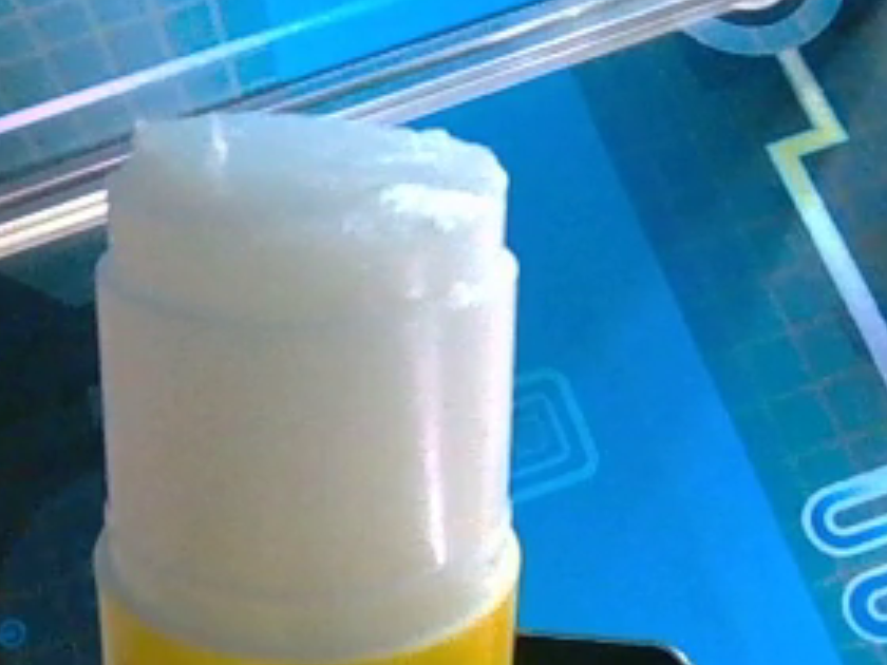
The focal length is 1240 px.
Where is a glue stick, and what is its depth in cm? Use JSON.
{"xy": [308, 277], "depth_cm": 6.0}
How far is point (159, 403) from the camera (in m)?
0.063
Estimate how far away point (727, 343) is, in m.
0.785
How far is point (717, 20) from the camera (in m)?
0.858
